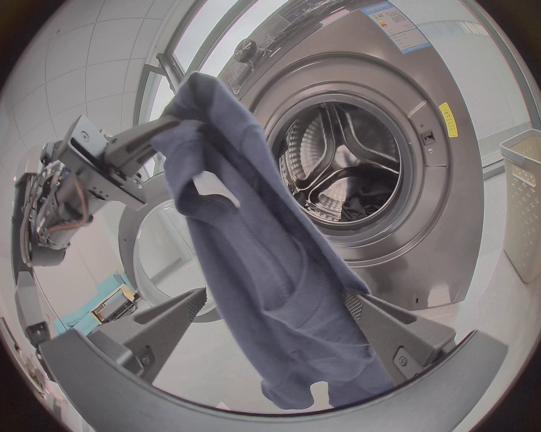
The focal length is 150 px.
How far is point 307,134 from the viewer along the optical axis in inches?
20.41

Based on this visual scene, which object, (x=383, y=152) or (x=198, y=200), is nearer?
(x=198, y=200)

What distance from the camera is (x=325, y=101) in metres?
0.206

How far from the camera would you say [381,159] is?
0.407 metres

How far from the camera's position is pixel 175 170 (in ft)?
0.296

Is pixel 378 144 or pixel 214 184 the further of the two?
pixel 378 144

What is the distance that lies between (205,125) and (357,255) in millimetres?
375

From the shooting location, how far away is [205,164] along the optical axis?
95 millimetres

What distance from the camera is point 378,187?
342 millimetres

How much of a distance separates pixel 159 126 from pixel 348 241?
14.67 inches

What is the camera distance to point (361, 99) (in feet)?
0.570

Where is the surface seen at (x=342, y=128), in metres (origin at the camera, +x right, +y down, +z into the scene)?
(0.244, -0.299, 0.427)

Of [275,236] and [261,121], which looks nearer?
[275,236]

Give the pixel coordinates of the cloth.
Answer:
(271,269)

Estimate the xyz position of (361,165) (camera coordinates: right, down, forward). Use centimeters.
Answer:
(32.1, -17.7, 45.3)

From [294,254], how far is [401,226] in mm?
275

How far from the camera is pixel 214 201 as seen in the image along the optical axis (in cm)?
9.7

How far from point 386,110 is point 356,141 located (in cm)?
29.2
